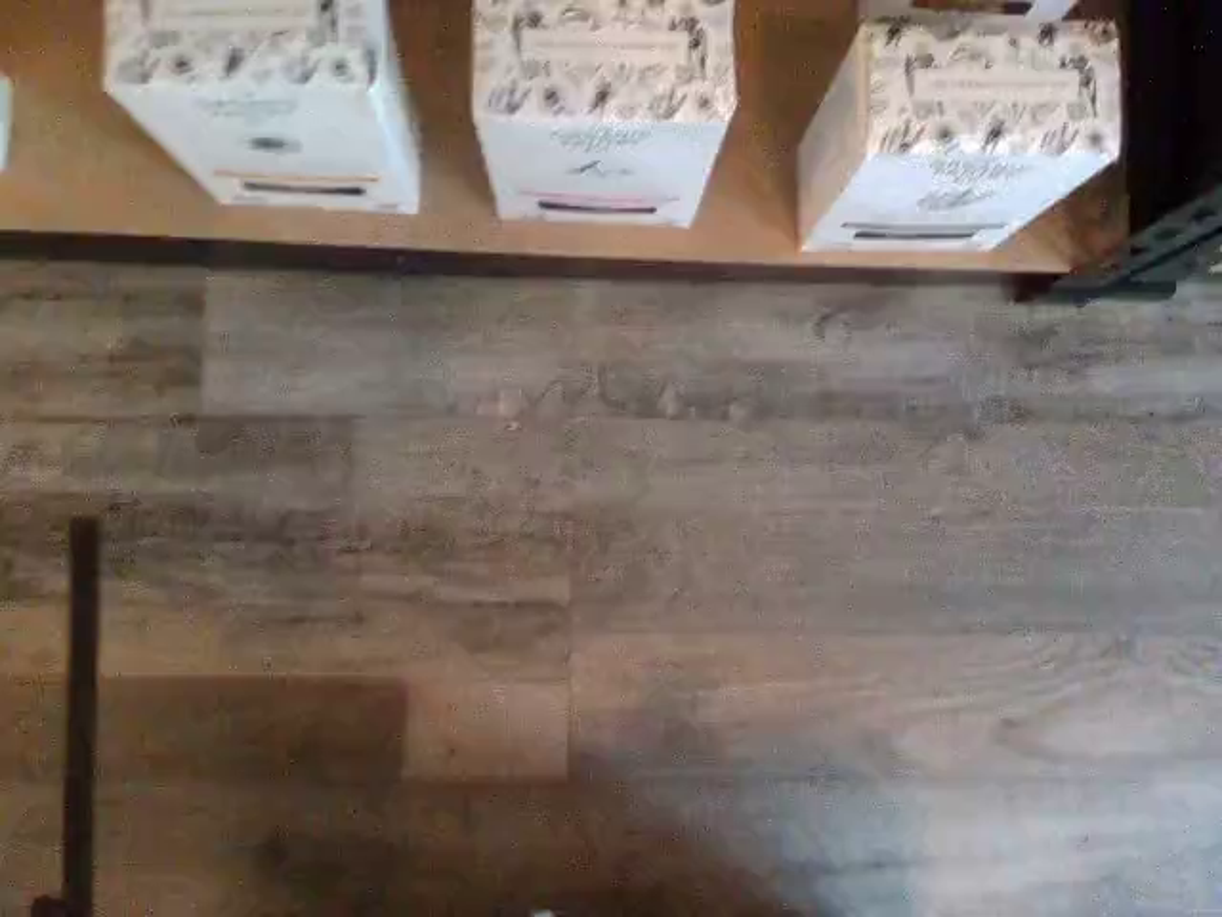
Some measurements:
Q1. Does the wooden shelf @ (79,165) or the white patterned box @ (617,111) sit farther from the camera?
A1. the wooden shelf

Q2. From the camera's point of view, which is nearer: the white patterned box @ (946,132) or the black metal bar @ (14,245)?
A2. the white patterned box

